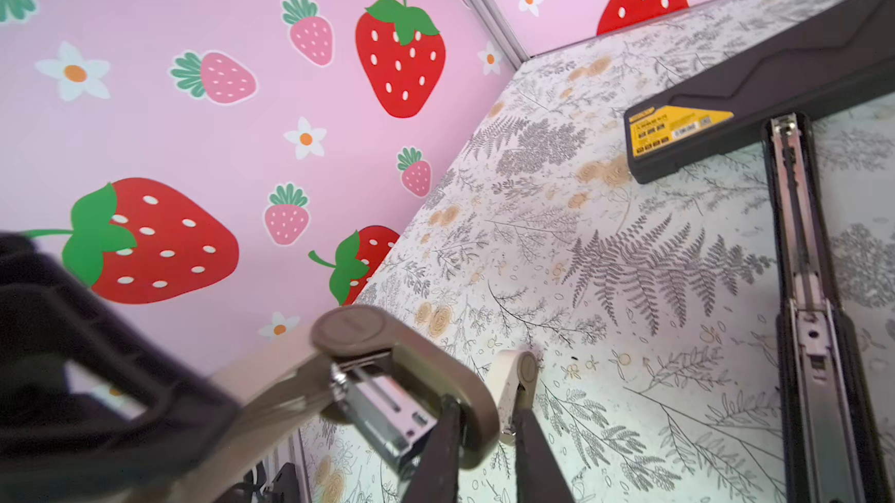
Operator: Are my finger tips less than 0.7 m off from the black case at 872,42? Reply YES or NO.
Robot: YES
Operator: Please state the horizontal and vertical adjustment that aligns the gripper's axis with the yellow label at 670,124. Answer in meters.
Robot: right by 0.171 m, then up by 0.028 m
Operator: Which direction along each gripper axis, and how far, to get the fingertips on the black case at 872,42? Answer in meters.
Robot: right by 0.269 m, then up by 0.090 m, then forward by 0.203 m
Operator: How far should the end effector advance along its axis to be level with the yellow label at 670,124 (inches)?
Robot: 10.3 in
